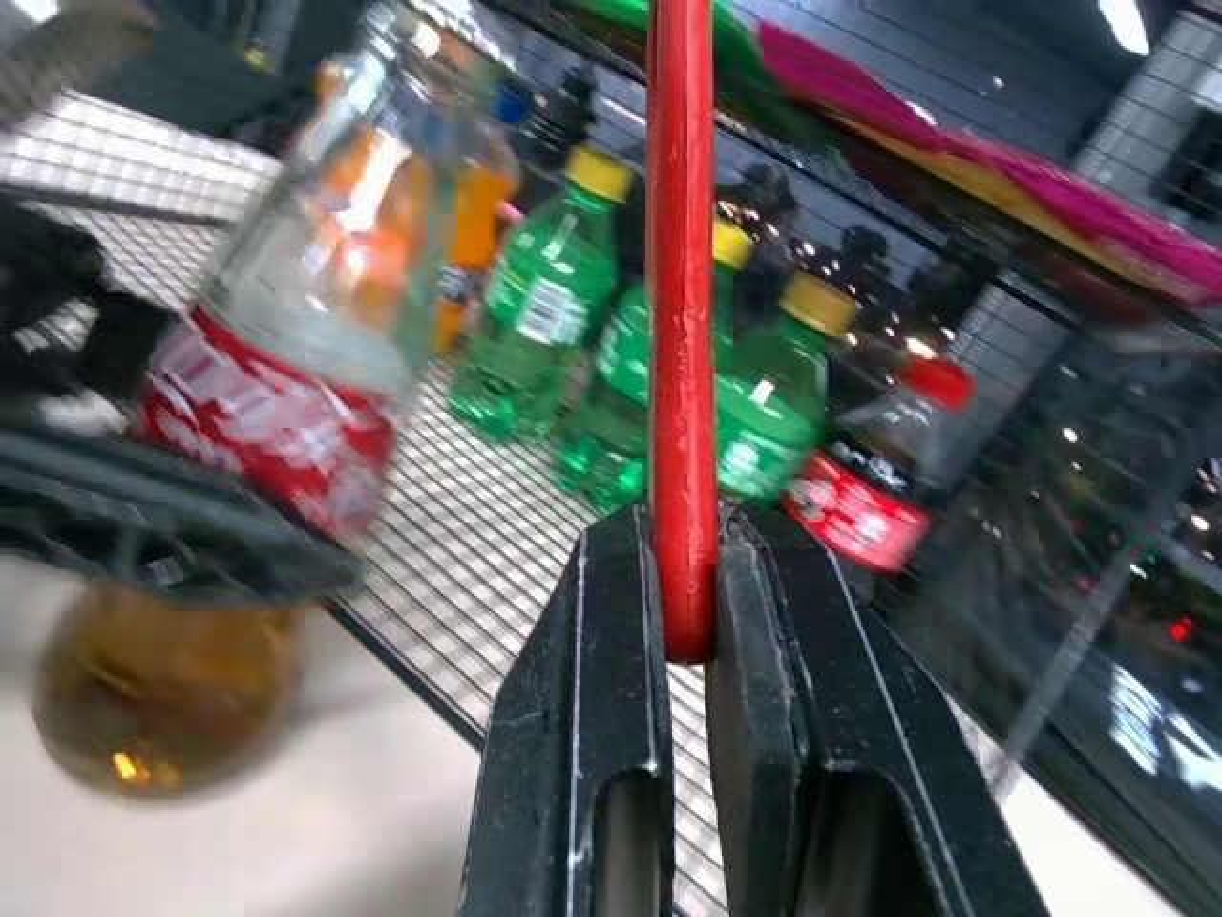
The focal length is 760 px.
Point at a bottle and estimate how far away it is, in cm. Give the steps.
Position in the image: (554, 276)
Edge pixels: (483, 430), (609, 160)
Apparent size = sqrt((609 - 483)**2 + (430 - 160)**2) = 298 px
True size ~ 15.7 cm
Distance from the camera = focal length * true size / apparent size = 760 * 15.7 / 298 = 40.0 cm
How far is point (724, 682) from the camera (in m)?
0.075
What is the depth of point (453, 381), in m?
0.428
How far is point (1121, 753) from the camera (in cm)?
39.5
